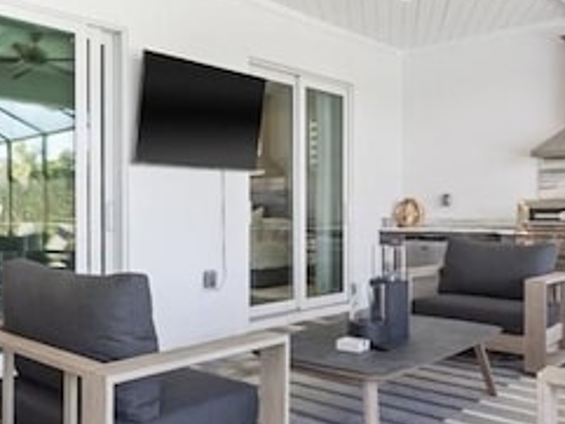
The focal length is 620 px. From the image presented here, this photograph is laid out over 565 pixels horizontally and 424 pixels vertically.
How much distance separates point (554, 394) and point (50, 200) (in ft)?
10.5

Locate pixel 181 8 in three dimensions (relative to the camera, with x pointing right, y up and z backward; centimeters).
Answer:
(-84, 162, -488)

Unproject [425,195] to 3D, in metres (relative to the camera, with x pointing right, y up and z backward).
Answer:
(1.56, 0.18, -7.57)

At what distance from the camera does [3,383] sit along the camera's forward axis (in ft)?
7.13

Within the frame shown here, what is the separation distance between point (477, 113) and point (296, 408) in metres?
4.75

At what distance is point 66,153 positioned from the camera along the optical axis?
409 cm

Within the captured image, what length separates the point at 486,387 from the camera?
12.8ft

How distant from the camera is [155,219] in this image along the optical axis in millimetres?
4618

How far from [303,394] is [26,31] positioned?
290 cm

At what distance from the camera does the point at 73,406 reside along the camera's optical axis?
6.08ft

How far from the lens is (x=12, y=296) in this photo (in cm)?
219

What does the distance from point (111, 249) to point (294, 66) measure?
2772mm

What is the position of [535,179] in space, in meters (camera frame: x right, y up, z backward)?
(2.47, 0.32, -6.85)

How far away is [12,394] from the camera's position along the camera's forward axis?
2.16m

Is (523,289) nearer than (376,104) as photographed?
Yes

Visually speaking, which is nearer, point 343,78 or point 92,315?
point 92,315

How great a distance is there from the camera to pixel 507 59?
277 inches

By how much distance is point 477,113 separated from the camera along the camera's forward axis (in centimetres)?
721

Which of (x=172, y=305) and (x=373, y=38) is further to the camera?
(x=373, y=38)

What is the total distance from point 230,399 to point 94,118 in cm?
270

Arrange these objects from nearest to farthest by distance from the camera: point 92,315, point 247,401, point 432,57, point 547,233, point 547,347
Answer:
point 92,315 < point 247,401 < point 547,347 < point 547,233 < point 432,57

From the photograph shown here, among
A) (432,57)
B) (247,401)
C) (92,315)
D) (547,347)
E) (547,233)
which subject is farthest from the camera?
(432,57)

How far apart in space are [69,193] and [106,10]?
1337 millimetres
